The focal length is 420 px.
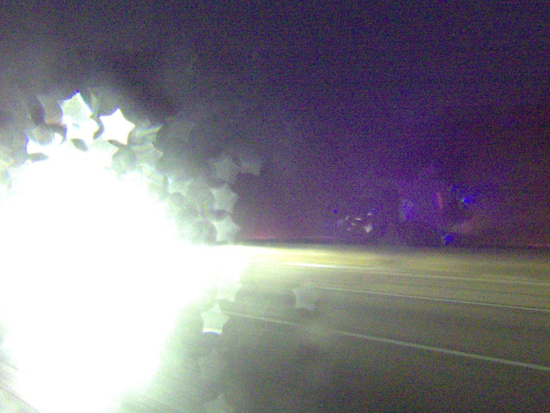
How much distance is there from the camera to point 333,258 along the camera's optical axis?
1586 centimetres

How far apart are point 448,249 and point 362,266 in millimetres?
2906

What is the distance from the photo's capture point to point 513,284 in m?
12.0

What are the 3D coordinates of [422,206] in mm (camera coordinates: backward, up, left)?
(-53259, -65, -18227)

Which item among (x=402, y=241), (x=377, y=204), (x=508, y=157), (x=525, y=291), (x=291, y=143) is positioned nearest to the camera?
(x=525, y=291)

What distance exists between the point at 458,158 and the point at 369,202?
14.3m

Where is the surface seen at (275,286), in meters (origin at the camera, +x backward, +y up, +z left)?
(-10.80, -2.01, -0.01)

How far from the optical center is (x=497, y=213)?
40.6m

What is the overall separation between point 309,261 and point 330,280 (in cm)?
447

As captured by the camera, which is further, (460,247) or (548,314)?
(460,247)

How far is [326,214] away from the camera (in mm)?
60466

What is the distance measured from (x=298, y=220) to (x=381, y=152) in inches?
550

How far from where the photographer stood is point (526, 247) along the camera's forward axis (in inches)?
580

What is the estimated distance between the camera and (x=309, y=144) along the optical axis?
59.7 metres

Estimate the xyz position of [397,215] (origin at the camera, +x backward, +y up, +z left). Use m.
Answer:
(-59.53, -1.25, -17.01)

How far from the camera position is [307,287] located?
10.8 m

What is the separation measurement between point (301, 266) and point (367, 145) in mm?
41873

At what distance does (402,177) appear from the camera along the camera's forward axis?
4937cm

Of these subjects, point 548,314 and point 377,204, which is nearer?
point 548,314

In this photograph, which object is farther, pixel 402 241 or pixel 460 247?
pixel 402 241

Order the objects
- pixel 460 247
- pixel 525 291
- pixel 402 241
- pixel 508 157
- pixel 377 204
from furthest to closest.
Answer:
pixel 377 204, pixel 508 157, pixel 402 241, pixel 460 247, pixel 525 291

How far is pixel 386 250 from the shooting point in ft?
48.4

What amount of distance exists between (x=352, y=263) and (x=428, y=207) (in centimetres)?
4117
